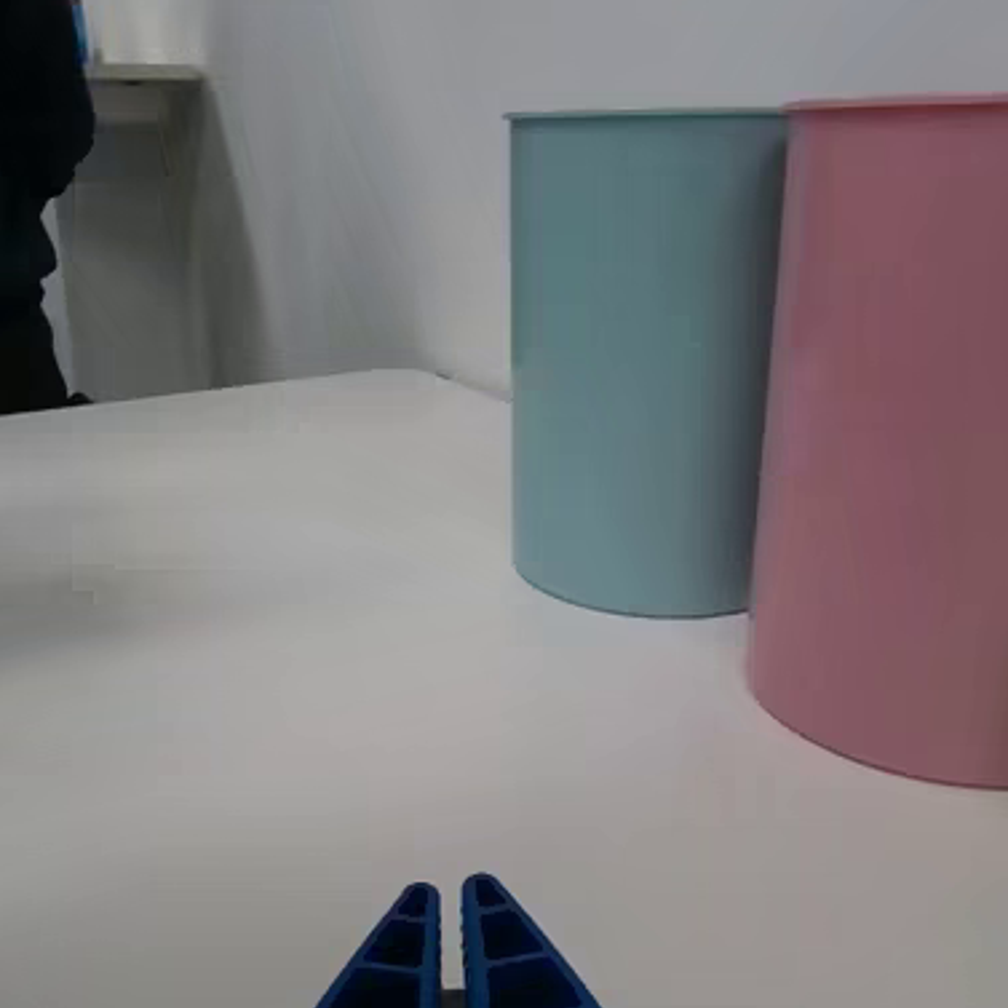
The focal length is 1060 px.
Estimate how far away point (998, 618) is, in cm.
34.2
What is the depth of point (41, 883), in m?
0.327
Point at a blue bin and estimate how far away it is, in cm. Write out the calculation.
Position in the image: (632, 364)
Edges: (649, 113), (649, 616)
Apparent size = 616 − 113 = 503 px
Actual size ≈ 21.6 cm
Depth = focal length × actual size ÷ apparent size = 1060 × 21.6 ÷ 503 = 45.5 cm
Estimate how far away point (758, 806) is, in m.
0.361
